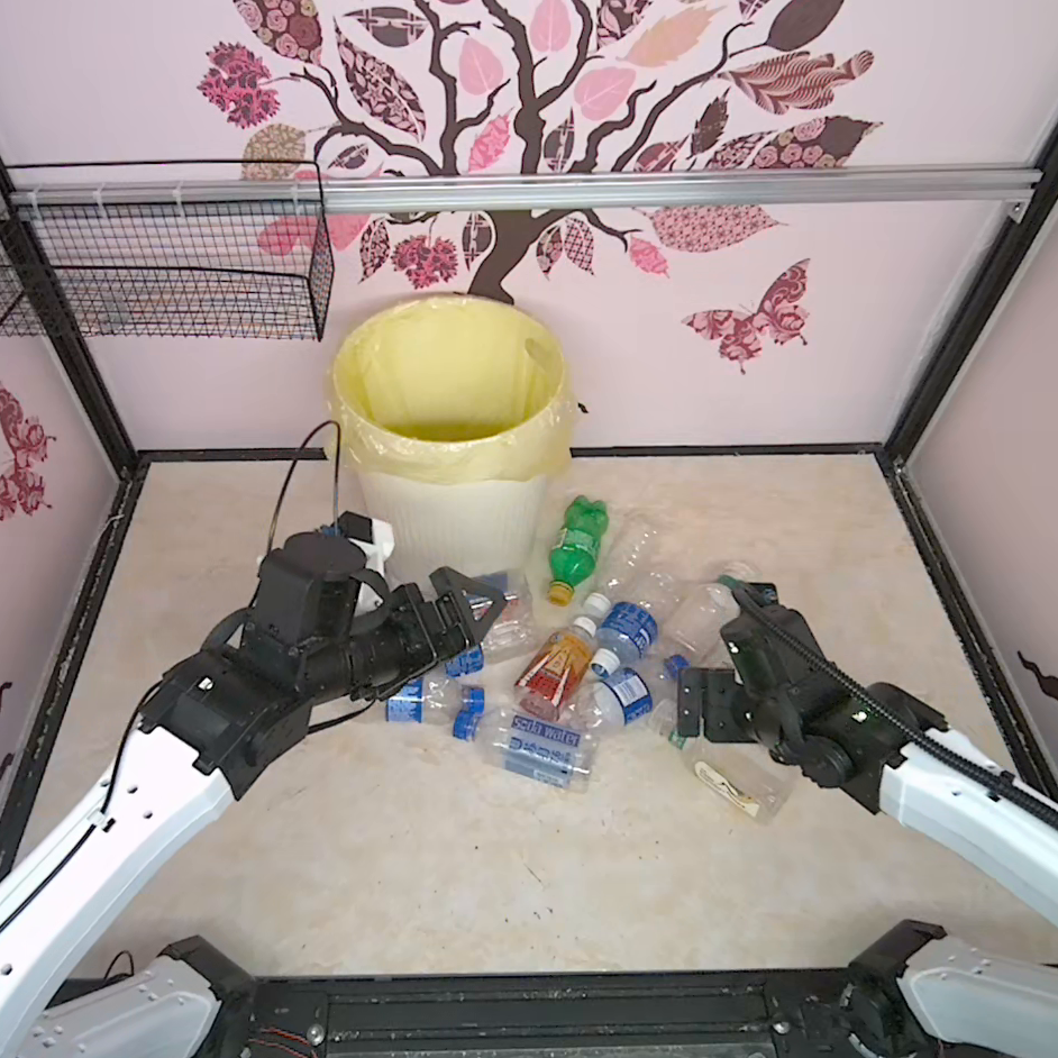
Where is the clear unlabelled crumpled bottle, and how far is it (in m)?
(636, 558), 1.052 m
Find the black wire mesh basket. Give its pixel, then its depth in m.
(2, 312), 0.900 m
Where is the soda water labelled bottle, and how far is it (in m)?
(545, 751), 0.874 m
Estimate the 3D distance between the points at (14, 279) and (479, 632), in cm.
78.6
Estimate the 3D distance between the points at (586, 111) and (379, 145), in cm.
23.5
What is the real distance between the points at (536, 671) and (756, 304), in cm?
59.3
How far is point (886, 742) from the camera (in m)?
0.562
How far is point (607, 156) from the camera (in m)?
0.941
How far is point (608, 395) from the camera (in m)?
1.282
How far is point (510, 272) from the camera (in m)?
1.063
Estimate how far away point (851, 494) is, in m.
1.196
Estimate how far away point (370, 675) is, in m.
0.603
